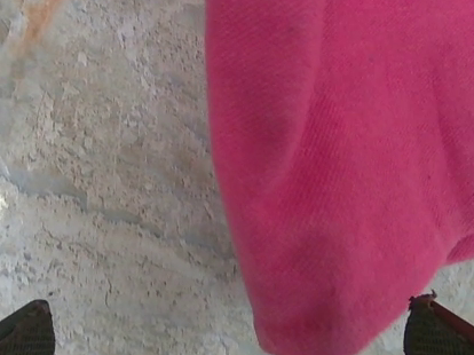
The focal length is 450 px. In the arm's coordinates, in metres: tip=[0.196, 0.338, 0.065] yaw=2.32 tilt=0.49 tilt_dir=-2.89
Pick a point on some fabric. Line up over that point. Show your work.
Fabric: at (396, 26)
Going straight down, the gripper lands at: (186, 261)
Error right in the picture ≈ 0.074 m
Error up in the picture ≈ 0.080 m
Picture right, in the arm's axes = (cos(yaw), sin(yaw)) = (cos(2.32), sin(2.32)) = (-0.681, 0.732)
Picture up, in the arm's axes = (-sin(yaw), cos(yaw)) = (-0.732, -0.681)
Move = error right · picture right + error up · picture up = 0.074 · (-0.681, 0.732) + 0.080 · (-0.732, -0.681) = (-0.109, 0.000) m
Target = tip + move = (0.196, 0.338) + (-0.109, 0.000) = (0.087, 0.338) m
Length of the move = √((-0.109)² + 0.000²) = 0.109 m
Lined up before the move (within 0.02 m)? 0.109 ≥ 0.02, so no
